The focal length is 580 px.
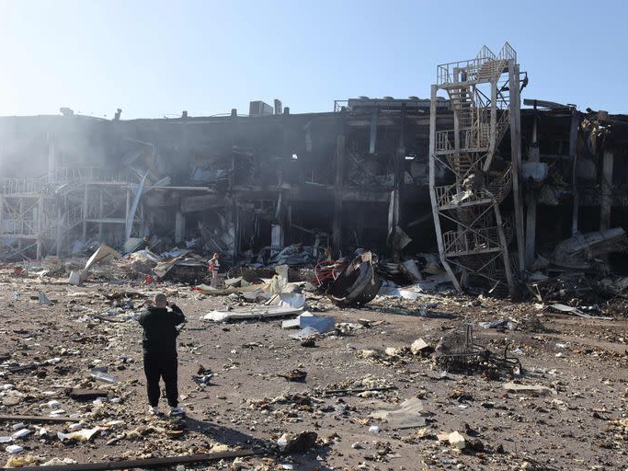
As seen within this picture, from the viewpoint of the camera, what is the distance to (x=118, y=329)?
11.3m

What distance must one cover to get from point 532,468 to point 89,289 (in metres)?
15.5

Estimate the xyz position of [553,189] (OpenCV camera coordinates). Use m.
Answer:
(8.96, -1.74, 21.80)

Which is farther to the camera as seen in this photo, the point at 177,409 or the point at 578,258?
the point at 578,258

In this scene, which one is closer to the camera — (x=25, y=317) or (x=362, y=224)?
(x=25, y=317)

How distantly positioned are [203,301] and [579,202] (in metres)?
15.2

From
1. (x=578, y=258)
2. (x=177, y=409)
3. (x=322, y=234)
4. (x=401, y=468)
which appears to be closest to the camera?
(x=401, y=468)

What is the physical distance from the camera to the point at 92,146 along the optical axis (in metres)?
31.3

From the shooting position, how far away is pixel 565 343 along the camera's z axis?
445 inches

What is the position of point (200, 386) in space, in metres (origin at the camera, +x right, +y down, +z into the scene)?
(-1.46, 1.95, 7.55)

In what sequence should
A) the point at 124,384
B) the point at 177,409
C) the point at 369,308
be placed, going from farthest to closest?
the point at 369,308, the point at 124,384, the point at 177,409

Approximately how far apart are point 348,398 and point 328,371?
1380mm

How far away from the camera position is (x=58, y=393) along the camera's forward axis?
6942mm

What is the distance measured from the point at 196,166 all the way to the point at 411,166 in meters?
11.0

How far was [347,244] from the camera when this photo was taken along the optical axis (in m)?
26.1

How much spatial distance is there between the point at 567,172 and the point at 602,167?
1.56 m

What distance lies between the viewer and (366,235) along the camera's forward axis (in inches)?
1046

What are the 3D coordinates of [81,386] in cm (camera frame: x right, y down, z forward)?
(-286, 186, 721)

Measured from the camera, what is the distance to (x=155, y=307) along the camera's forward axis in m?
6.28

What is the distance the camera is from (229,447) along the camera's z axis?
17.6 ft

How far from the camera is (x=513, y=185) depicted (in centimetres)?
1967

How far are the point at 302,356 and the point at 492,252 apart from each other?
12138mm
